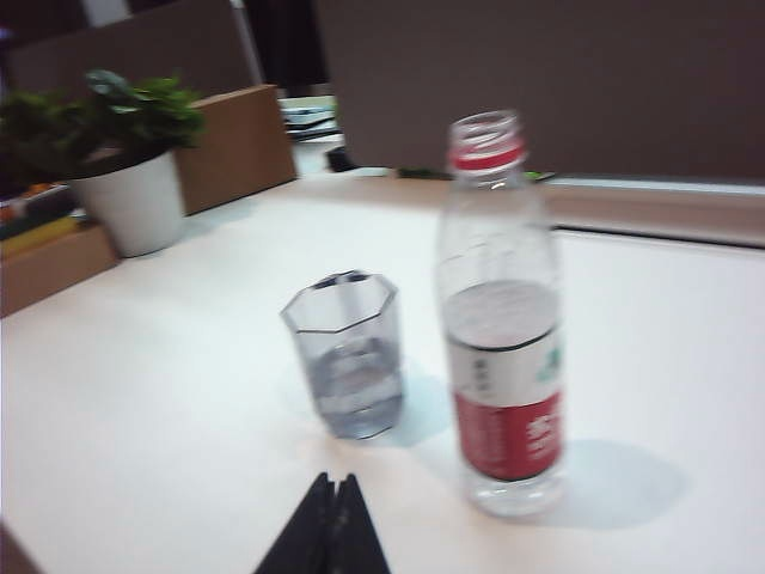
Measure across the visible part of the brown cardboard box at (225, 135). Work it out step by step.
Real span ≈ 18.5 cm
Edges: (214, 96), (244, 197)
Span in pixels = √((244 − 214)² + (197 − 96)²) = 105 px
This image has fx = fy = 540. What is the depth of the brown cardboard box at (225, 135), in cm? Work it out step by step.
Depth = focal length × real span ÷ span in pixels = 540 × 18.5 ÷ 105 = 95.1 cm
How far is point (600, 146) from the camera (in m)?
0.713
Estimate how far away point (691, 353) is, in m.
0.427
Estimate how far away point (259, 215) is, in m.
0.922
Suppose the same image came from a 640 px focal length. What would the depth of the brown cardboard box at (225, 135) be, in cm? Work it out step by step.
Depth = focal length × real span ÷ span in pixels = 640 × 18.5 ÷ 105 = 112.8 cm
